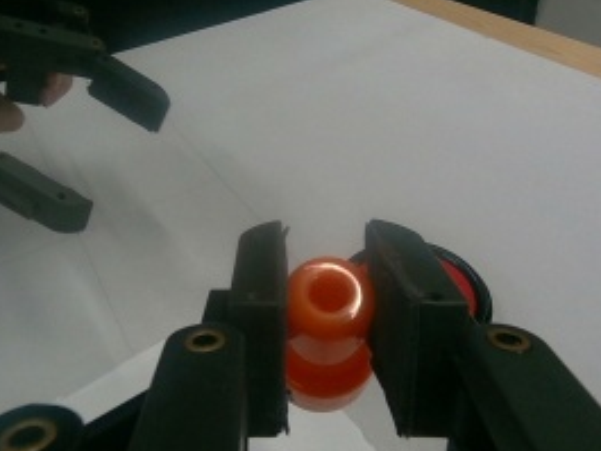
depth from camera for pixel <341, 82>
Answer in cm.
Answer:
40.4 centimeters
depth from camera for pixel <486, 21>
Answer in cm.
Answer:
52.2 centimeters
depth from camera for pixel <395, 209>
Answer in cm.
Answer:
28.3 centimeters
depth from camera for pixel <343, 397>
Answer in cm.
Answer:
9.4 centimeters
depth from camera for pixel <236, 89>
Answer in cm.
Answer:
40.4 centimeters
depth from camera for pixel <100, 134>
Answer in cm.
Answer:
36.2 centimeters
